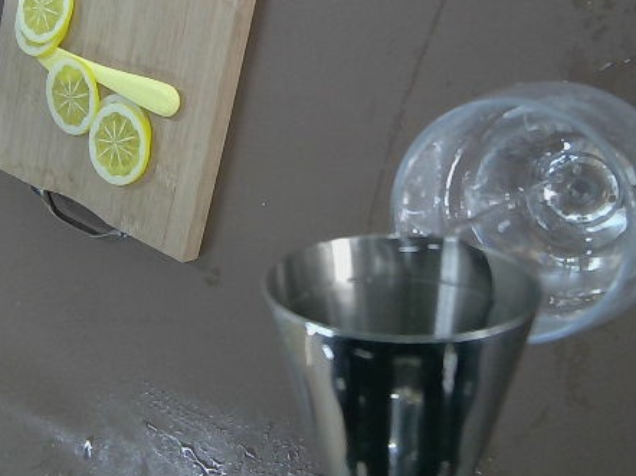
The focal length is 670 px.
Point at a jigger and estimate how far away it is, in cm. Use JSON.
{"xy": [366, 322], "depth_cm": 17.9}
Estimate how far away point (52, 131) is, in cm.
52.2
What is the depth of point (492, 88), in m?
0.367
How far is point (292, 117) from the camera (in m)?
0.431
